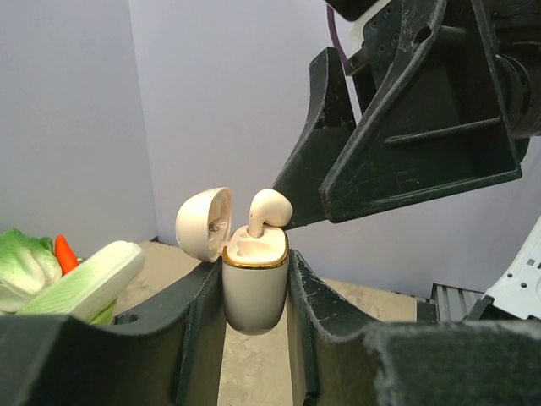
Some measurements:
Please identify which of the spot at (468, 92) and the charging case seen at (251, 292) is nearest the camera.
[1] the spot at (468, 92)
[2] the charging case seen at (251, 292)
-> 2
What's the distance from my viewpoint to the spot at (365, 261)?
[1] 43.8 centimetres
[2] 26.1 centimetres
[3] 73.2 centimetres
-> 3
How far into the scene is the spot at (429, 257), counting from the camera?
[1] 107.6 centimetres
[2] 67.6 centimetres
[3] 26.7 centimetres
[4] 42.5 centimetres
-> 2
